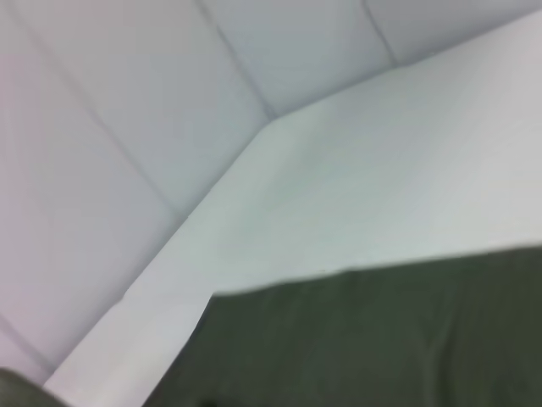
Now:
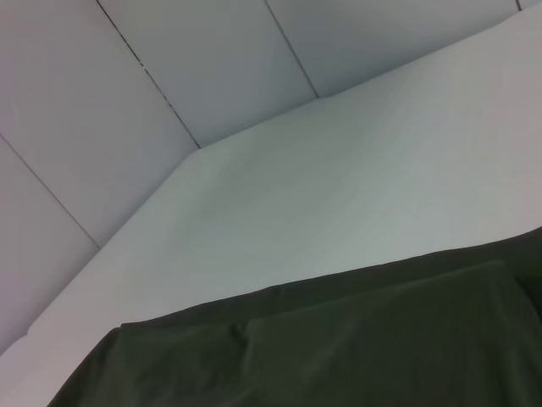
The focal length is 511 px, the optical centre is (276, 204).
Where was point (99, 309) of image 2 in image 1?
[192, 274]
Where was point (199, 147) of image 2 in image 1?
[275, 116]
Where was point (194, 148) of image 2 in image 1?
[270, 118]
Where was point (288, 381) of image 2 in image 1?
[375, 354]
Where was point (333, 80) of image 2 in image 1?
[412, 47]
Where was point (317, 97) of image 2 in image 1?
[396, 65]
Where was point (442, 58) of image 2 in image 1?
[530, 24]
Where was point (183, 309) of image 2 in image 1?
[271, 279]
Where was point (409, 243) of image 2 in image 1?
[494, 226]
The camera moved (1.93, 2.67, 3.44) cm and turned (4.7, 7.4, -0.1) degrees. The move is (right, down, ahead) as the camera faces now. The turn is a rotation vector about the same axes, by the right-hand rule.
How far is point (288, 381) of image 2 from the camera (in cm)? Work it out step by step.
Same point in image 1: (375, 354)
Lens distortion: small
Corrected for the turn = (375, 354) rotated by (-4.7, -7.4, 0.1) degrees = (309, 398)
Parallax in x = 309 - 288 = 21 px
Pixels from centre = 309 - 276 = 33 px
Depth = (focal length * move right - pixels from centre * move ahead) / parallax = (511 * 1.93 - 33 * 3.44) / 21 = (986.23 - 113.52) / 21 = 872.71 / 21 = 41.6 cm
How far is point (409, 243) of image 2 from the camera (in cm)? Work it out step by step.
Same point in image 1: (494, 226)
Lens distortion: small
Corrected for the turn = (494, 226) rotated by (-4.7, -7.4, 0.1) degrees = (421, 267)
Parallax in y = 267 - 243 = 24 px
Pixels from centre = 267 - 204 = 63 px
Depth = (focal length * move down - pixels from centre * move ahead) / parallax = (511 * 2.67 - 63 * 3.44) / 24 = (1364.37 - 216.72) / 24 = 1147.65 / 24 = 47.8 cm
